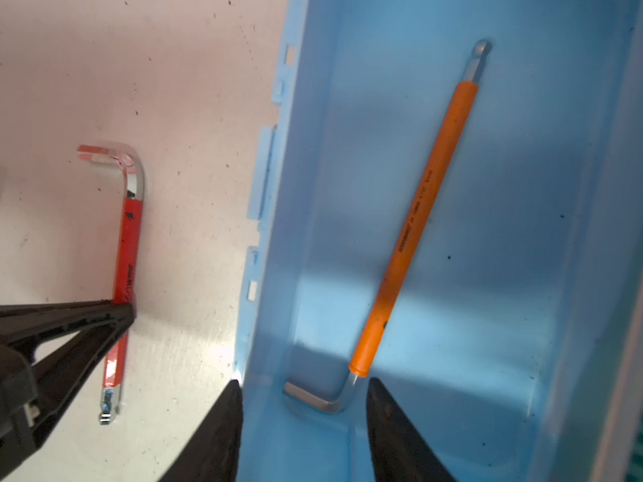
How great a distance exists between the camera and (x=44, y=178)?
0.19 meters

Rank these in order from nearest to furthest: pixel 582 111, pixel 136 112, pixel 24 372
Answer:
pixel 24 372 → pixel 582 111 → pixel 136 112

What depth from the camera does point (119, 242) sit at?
0.572 feet

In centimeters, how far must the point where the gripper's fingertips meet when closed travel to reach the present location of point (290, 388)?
8.4

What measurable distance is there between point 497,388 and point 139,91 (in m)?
0.28

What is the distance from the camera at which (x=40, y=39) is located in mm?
186

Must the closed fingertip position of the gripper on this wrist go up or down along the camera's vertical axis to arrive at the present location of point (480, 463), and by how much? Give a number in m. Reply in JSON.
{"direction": "down", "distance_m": 0.067}

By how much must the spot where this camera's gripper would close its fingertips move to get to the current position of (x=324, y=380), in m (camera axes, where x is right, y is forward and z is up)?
(0.010, 0.075, -0.031)

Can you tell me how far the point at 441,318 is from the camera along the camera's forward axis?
160mm

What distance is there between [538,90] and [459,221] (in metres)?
0.07

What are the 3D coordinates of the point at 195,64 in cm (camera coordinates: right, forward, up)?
(-8.4, 17.3, 11.0)

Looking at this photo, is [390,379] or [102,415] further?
[102,415]

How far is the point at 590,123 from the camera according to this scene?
0.15 meters

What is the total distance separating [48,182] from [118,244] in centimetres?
8.3

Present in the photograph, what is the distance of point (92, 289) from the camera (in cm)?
18.8

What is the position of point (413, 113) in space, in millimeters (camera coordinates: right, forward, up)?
(52, 158, 68)

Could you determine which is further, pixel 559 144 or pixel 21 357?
pixel 559 144

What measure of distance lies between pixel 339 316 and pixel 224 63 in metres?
0.17

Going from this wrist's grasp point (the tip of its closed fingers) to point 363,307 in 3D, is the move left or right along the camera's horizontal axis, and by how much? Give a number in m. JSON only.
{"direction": "right", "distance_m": 0.033}

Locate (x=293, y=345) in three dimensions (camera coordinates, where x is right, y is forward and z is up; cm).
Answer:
(-1.9, 17.0, -6.2)

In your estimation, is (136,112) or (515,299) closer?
(515,299)

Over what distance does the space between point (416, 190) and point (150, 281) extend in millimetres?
184

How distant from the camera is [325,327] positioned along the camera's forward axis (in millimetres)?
169

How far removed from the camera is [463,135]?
0.510 feet

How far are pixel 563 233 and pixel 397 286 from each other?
8.8 centimetres

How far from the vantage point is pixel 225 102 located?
0.17 m

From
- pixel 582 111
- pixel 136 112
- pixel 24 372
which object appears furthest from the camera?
pixel 136 112
